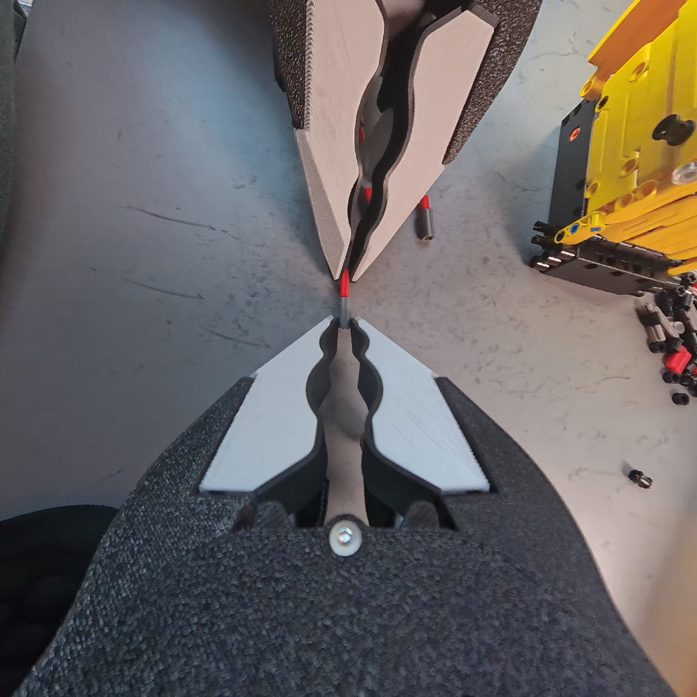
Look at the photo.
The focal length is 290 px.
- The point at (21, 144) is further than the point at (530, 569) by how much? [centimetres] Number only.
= 9.1
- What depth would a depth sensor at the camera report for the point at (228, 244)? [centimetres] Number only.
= 15.2
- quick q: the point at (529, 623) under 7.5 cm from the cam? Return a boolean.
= true
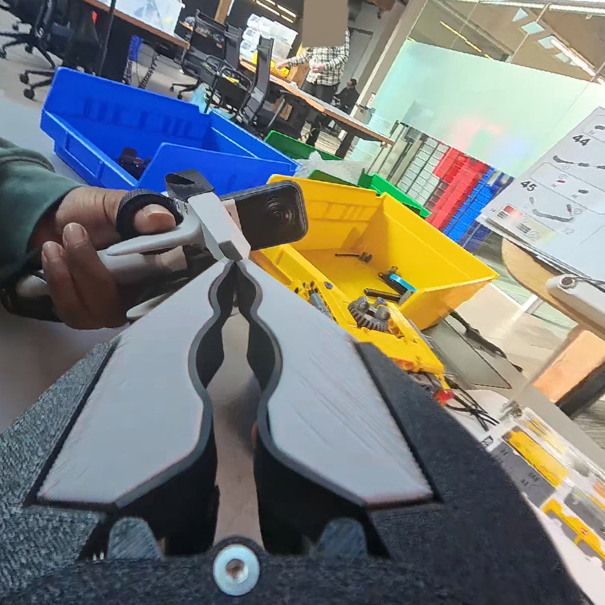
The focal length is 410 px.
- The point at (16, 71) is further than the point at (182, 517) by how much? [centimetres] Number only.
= 289.5
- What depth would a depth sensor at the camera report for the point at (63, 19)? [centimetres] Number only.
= 266.4
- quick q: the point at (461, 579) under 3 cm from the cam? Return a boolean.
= false
